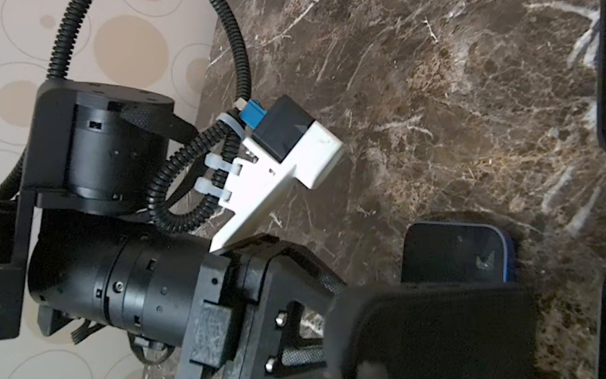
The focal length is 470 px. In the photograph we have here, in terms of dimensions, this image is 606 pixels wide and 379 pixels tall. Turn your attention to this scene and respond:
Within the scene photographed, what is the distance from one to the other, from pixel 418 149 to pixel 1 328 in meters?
0.236

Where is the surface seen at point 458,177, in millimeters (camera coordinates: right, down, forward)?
(90, -7, 260)

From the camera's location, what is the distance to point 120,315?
26.8cm

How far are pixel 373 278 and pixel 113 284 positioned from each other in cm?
15.2

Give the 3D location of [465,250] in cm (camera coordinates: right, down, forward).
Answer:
(8.4, 2.8, 23.6)

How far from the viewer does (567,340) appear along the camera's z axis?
0.645 feet

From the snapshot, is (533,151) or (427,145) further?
(427,145)

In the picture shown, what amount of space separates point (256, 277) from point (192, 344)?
0.040 m

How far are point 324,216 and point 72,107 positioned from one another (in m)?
0.190

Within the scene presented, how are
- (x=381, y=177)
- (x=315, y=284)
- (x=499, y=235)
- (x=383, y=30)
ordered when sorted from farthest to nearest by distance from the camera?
(x=383, y=30) → (x=381, y=177) → (x=315, y=284) → (x=499, y=235)

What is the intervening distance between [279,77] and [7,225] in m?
0.281

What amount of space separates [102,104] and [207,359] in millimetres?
131

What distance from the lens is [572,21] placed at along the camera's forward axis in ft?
0.697

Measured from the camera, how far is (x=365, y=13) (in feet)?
1.219

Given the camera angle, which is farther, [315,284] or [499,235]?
[315,284]

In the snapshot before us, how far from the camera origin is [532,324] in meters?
0.194

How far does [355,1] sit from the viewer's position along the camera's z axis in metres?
0.388

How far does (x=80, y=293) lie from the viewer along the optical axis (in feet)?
0.891

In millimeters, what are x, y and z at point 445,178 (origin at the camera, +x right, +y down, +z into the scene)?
(85, -7, 268)

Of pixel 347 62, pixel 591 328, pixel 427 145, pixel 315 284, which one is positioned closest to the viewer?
pixel 591 328

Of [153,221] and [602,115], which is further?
[153,221]

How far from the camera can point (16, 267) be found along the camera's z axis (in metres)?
0.243

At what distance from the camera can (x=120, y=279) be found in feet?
0.877
